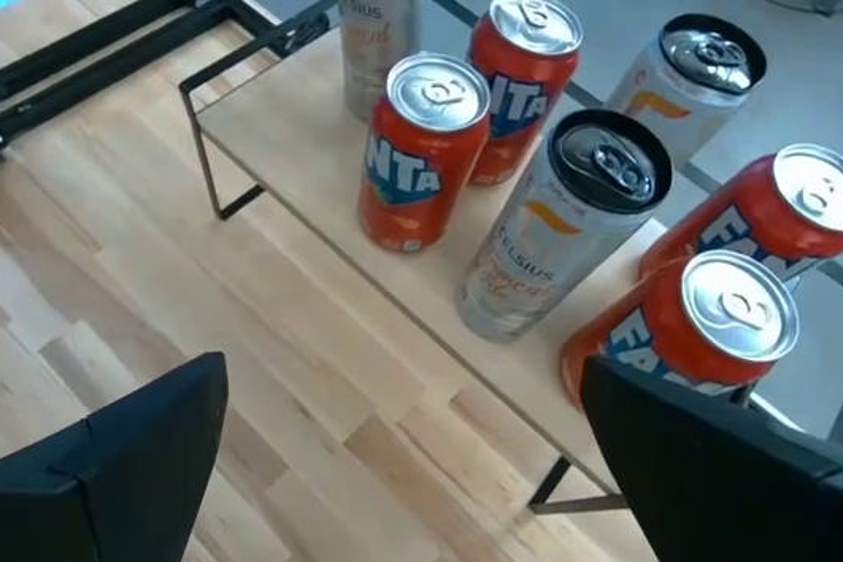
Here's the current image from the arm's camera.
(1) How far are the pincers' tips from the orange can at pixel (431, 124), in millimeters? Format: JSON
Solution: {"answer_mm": 180}
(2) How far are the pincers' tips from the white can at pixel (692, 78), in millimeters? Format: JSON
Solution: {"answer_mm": 230}
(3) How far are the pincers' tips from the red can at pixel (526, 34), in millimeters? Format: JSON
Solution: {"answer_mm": 256}
